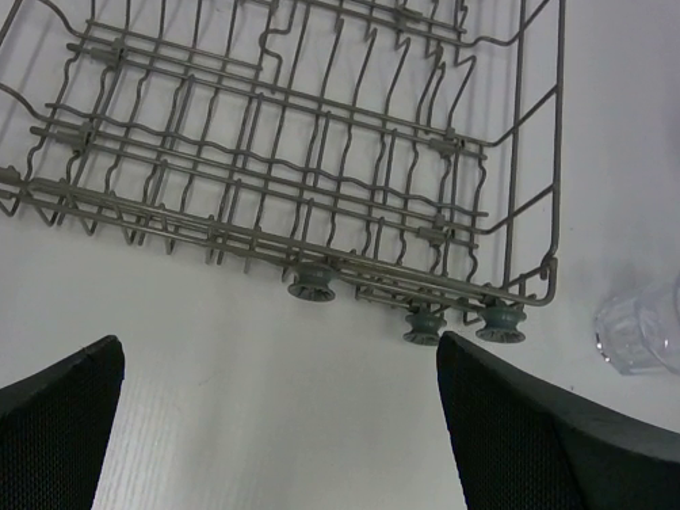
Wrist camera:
The remaining forward travel before the fingers are even with the rack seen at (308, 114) is 12.2 inches.
Seen from the wrist camera, the rack is offset from the fingertips by 1.0 inches right.
